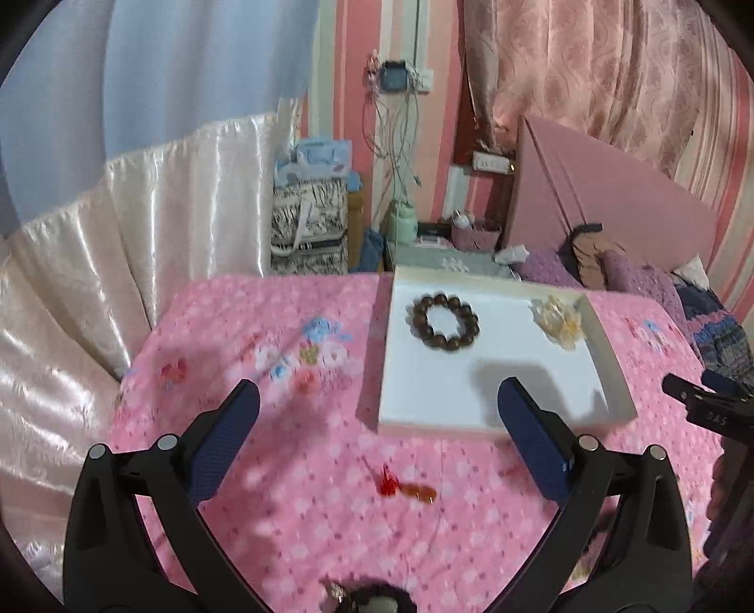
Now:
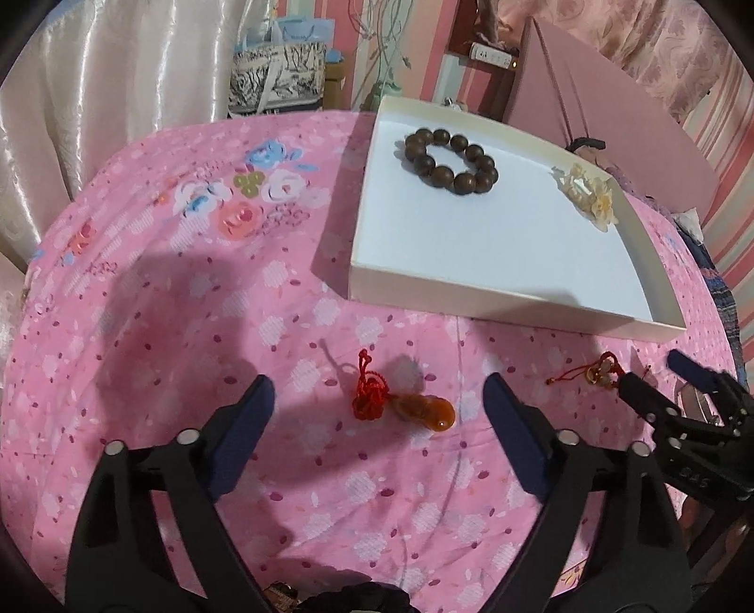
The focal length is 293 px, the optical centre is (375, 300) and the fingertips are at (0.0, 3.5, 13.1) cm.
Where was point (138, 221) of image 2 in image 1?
[230, 371]
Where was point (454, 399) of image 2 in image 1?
[437, 486]
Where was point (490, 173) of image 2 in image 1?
[473, 330]
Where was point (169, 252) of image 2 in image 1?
[266, 404]
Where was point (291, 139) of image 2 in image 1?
[333, 315]
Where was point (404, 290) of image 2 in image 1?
[408, 430]
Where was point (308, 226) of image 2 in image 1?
[351, 389]
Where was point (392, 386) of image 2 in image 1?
[401, 479]
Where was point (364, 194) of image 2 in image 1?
[385, 362]
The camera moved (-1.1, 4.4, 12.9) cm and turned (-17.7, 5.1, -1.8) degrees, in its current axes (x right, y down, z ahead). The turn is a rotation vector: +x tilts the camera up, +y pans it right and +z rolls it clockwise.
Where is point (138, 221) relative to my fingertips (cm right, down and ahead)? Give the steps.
In image 1: (230, 371)
Lens distortion: too large to triangulate
Depth by eye: about 16.1 cm
Right of the camera: about -18.1 cm
Down from the camera: about -6.0 cm
From the fingertips = (right, down, depth) - fingertips = (-18.1, -6.0, 16.1) - (0.0, 3.5, 13.1) = (-18.1, -9.5, 3.0) cm
Between the fingers? no
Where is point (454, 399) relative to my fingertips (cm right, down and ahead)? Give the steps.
In image 1: (437, 486)
Lens distortion: too large to triangulate
Depth by eye: about 14.4 cm
Right of the camera: about 4.1 cm
Down from the camera: about 5.2 cm
From the fingertips = (right, down, depth) - fingertips = (4.1, 5.2, 14.4) - (0.0, 3.5, 13.1) = (4.1, 1.7, 1.3) cm
Between the fingers? no
